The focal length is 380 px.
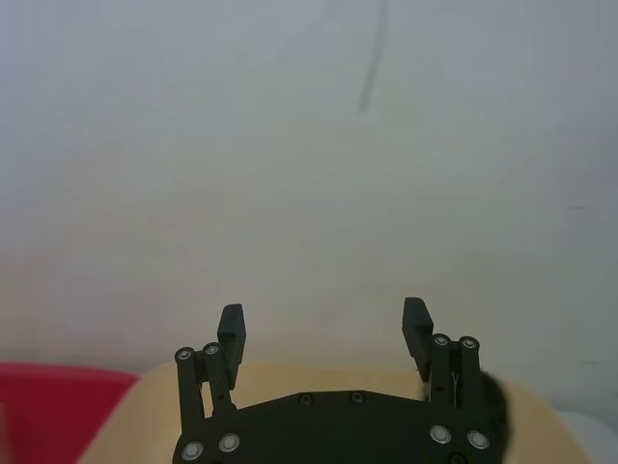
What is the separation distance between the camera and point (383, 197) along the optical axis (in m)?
0.368

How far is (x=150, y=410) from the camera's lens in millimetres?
334

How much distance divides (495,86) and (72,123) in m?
0.388

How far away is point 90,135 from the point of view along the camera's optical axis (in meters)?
0.360

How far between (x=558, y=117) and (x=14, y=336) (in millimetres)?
619

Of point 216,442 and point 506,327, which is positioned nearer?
point 216,442

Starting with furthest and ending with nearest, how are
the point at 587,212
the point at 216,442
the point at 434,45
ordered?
the point at 587,212, the point at 434,45, the point at 216,442

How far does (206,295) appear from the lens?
0.412 meters

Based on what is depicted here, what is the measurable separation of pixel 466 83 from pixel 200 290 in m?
0.330

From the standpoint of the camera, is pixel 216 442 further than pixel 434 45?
No

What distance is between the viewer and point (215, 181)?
369mm

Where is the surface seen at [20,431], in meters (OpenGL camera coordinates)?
(-0.257, -0.177, -0.334)

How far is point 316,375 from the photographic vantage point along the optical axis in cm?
35.4

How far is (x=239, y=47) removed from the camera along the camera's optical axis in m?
0.323

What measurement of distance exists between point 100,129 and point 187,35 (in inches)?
4.85

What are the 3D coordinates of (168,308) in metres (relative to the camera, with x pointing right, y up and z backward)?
(-0.158, -0.086, -0.421)

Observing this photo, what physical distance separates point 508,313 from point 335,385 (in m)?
0.196

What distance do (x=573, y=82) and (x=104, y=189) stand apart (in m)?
0.444

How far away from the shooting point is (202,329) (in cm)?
42.7

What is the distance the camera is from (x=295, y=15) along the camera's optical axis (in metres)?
0.313

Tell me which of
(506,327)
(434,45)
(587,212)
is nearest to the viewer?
(434,45)

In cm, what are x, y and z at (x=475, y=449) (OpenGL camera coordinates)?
(4.2, -5.5, -9.5)

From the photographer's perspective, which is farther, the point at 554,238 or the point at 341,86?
the point at 554,238
